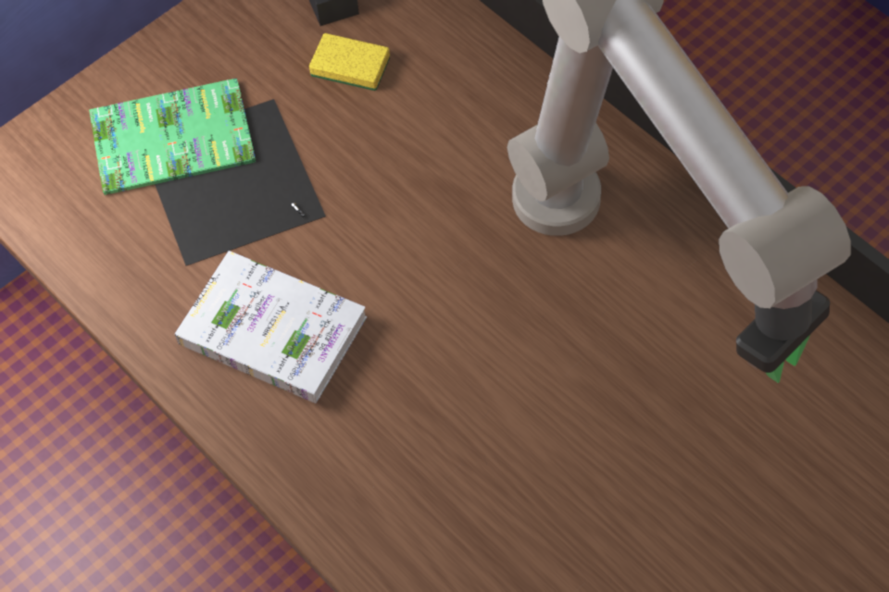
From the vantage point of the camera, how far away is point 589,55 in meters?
2.136

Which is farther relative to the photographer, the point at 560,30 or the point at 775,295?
the point at 560,30

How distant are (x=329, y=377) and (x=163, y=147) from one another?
503mm

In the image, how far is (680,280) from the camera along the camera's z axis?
8.232 ft

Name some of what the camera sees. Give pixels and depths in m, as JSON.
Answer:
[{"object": "book", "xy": [170, 136], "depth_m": 2.670}]

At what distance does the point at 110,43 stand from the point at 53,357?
2.026 feet

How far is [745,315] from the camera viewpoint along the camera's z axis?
247.4cm

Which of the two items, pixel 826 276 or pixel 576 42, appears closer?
pixel 576 42

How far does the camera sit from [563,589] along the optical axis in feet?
7.436

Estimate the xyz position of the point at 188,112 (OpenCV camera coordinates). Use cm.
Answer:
(-41.6, -29.8, 269.3)

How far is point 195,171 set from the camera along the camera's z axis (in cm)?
263.4

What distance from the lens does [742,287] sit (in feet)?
6.511

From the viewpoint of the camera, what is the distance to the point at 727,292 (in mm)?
2495

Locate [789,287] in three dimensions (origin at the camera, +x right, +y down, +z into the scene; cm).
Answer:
(40.0, -1.0, 192.4)

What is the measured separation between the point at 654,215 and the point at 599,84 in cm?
40.2

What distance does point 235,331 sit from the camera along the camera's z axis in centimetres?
245.9

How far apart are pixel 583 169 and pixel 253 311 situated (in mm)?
535

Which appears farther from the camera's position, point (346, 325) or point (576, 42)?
point (346, 325)
